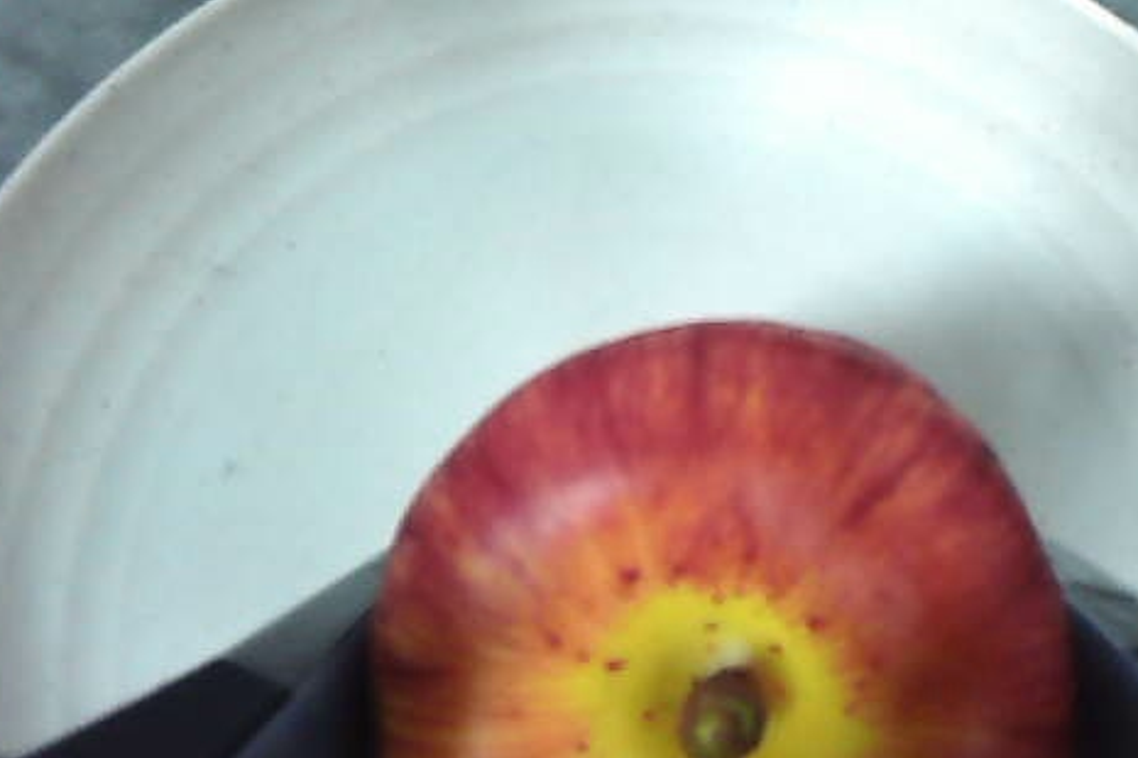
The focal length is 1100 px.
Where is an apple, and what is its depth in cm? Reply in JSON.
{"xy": [720, 592], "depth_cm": 9.1}
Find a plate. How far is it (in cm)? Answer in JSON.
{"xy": [520, 123], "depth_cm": 17.1}
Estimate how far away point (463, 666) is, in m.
0.093
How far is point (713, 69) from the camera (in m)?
0.167
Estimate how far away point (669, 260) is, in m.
0.168
